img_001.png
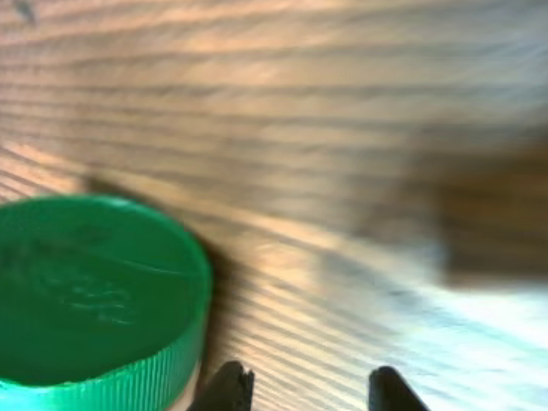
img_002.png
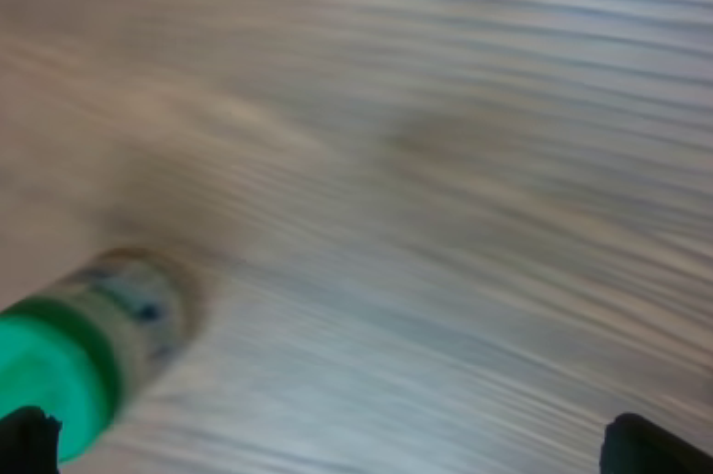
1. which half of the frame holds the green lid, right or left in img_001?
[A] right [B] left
B
